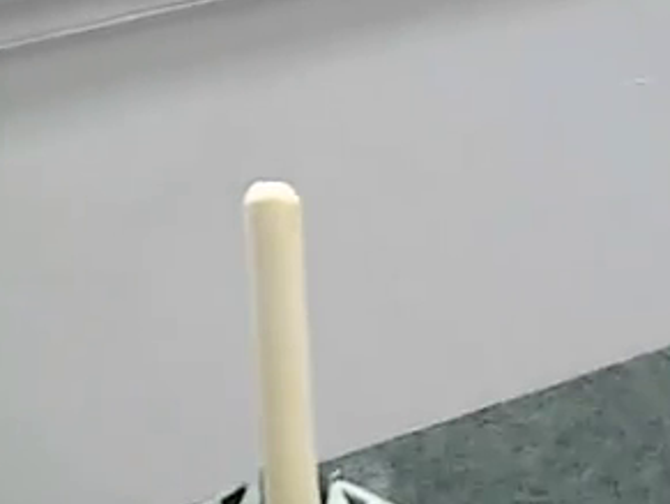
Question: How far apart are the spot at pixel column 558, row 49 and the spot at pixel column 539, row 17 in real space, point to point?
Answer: approx. 18 mm

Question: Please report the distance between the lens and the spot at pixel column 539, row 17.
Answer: approx. 414 mm

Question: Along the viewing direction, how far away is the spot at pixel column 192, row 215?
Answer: approx. 407 mm

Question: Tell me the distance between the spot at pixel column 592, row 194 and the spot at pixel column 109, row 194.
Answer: approx. 219 mm

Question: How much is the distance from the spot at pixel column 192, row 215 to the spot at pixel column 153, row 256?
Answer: approx. 23 mm

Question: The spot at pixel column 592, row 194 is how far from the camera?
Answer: approx. 476 mm

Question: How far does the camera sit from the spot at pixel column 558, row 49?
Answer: approx. 425 mm

